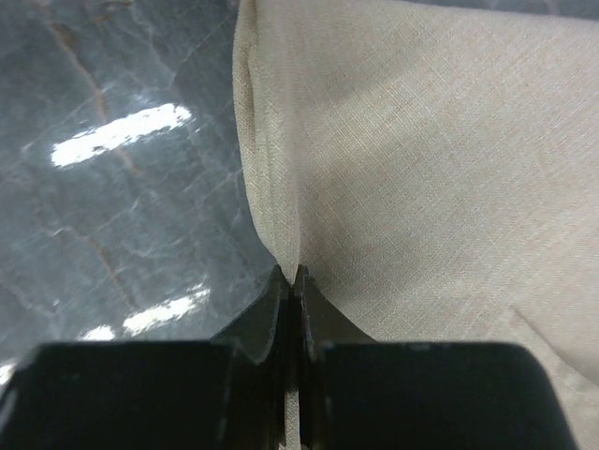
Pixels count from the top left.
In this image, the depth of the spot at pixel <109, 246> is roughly 0.146 meters.
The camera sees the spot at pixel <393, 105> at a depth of 0.144 meters.
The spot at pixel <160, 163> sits 0.143 meters from the camera.
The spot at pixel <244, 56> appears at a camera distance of 0.135 meters.
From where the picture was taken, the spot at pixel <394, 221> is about 0.151 meters away.
